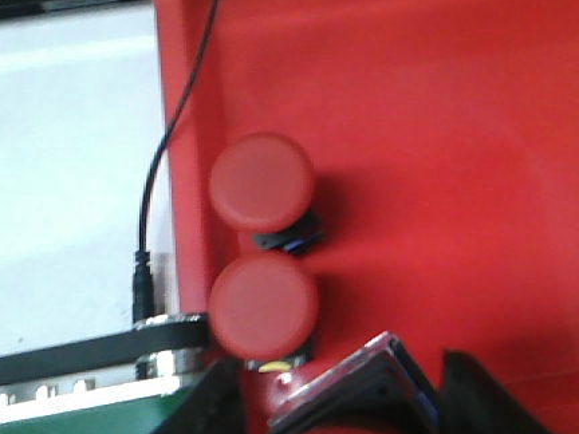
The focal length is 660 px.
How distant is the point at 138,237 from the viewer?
30.4 cm

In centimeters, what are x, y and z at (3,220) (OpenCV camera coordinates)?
(-13.7, 0.2, 33.2)

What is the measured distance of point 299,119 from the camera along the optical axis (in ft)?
1.080

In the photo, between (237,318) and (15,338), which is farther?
(15,338)

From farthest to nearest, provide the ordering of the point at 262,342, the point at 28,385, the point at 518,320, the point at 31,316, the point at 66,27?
the point at 66,27
the point at 31,316
the point at 518,320
the point at 28,385
the point at 262,342

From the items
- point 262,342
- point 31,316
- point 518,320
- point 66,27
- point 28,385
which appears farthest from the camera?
point 66,27

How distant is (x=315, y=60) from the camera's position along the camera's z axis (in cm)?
33.6

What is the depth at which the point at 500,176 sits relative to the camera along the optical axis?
1.030 feet

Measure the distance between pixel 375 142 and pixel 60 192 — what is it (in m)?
0.156

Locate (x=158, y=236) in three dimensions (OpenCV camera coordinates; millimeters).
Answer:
(-62, 9, 319)

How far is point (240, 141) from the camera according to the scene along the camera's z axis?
0.247 metres

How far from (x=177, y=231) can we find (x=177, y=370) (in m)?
0.071

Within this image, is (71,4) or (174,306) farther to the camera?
(71,4)

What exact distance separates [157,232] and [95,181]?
0.043 meters

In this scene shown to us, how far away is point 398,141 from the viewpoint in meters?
0.322

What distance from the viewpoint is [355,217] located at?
314 millimetres

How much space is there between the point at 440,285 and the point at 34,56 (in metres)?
0.236

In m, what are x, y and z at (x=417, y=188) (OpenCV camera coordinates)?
(0.062, -0.014, 0.316)

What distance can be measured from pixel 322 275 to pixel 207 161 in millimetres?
75

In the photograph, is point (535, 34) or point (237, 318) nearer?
point (237, 318)

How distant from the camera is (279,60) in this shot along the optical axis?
13.31 inches

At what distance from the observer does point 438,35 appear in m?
0.334

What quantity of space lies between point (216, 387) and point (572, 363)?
23.7 centimetres
